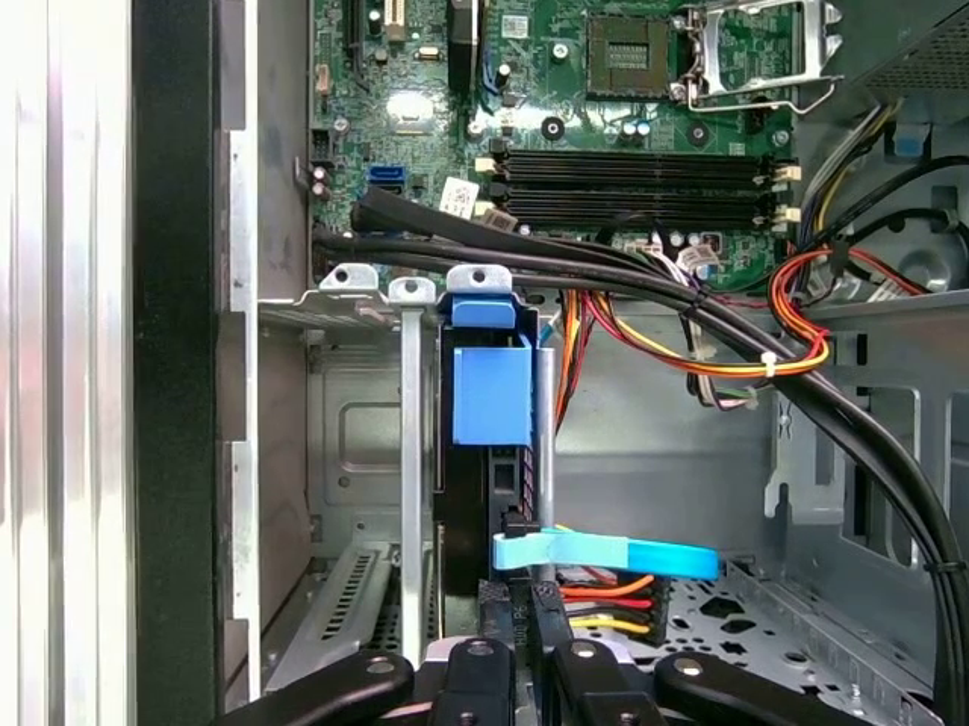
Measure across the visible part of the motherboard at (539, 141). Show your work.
Physical span ≈ 24.3 cm
Edge pixels: (310, 139), (789, 145)
Span in the image = √((789 - 310)² + (145 - 139)²) = 479 px
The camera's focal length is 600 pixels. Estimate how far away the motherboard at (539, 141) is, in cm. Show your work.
Distance = focal length × physical span / span in the image = 600 × 24.3 / 479 = 30.4 cm
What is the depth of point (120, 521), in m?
0.31
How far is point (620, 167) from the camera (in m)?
0.30
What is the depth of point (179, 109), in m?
0.14
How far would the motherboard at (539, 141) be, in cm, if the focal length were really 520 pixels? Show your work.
Distance = focal length × physical span / span in the image = 520 × 24.3 / 479 = 26.4 cm
